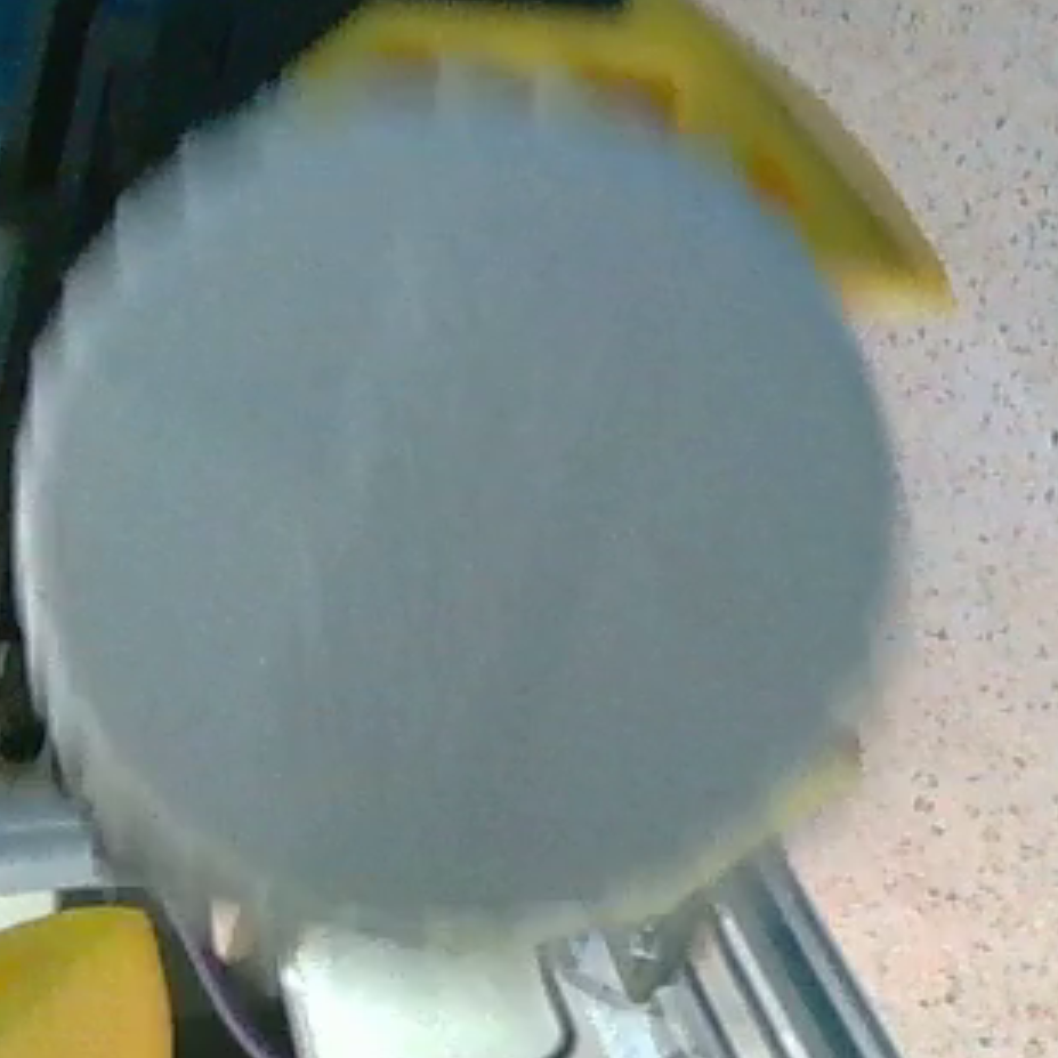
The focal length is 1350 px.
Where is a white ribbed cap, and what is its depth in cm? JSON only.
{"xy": [460, 494], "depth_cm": 6.4}
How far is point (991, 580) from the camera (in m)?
0.392
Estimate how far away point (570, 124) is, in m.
0.065
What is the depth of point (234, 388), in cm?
6.4
